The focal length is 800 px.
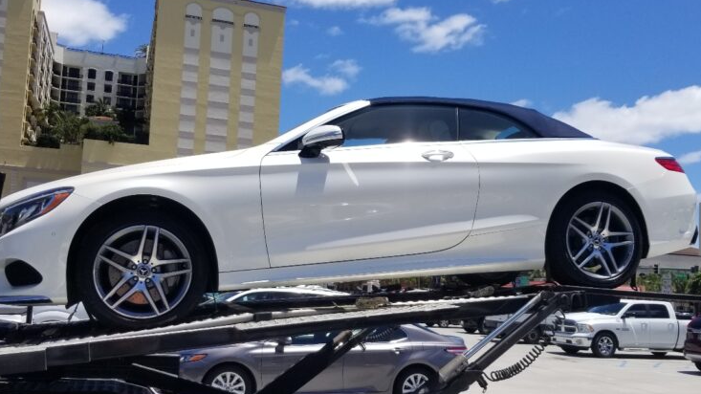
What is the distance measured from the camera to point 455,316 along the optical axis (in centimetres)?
453

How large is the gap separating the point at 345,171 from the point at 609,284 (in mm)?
1869

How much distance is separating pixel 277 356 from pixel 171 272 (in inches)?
260

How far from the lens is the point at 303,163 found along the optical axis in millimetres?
4743

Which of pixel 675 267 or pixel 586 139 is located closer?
pixel 586 139

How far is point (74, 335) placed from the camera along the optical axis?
15.7ft

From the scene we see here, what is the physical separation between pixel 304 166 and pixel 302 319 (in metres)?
0.94

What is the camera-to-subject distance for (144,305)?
14.7ft

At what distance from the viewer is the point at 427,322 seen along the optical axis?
450 centimetres

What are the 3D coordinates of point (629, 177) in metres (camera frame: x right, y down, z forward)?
(1.84, -0.13, 5.22)

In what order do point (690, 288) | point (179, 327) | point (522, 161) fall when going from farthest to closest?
1. point (690, 288)
2. point (522, 161)
3. point (179, 327)

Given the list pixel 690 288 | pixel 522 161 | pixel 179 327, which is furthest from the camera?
pixel 690 288

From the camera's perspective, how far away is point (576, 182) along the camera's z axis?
5.09 metres

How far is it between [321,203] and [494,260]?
1134 mm

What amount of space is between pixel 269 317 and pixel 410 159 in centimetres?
130

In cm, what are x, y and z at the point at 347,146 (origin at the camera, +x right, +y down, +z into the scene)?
(-2, -31, 496)

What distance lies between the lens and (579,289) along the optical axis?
4807 millimetres

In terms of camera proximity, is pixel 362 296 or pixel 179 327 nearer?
pixel 179 327

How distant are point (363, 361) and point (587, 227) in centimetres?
631

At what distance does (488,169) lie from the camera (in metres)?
4.97

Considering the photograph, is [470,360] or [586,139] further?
[586,139]

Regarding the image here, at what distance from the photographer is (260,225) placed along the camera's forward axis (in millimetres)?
4604

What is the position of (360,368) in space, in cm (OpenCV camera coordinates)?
(13, 235, 1086)
